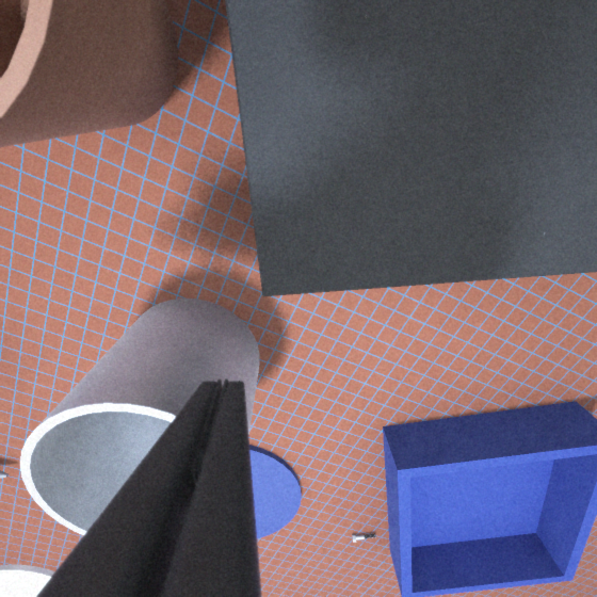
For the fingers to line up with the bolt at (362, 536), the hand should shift 7.5 cm right.
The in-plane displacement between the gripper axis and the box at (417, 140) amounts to 6.3 cm right and 7.1 cm up.
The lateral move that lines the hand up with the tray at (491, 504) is 17.0 cm right.
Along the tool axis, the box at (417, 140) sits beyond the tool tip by 4.0 cm.
